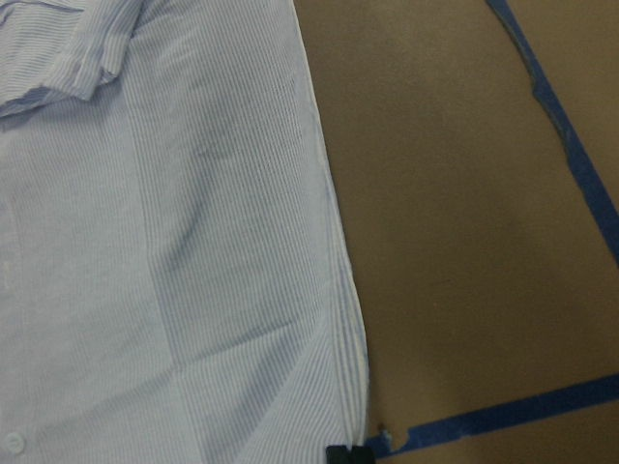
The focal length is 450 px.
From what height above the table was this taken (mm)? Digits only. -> 230
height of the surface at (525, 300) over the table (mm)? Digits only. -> 0
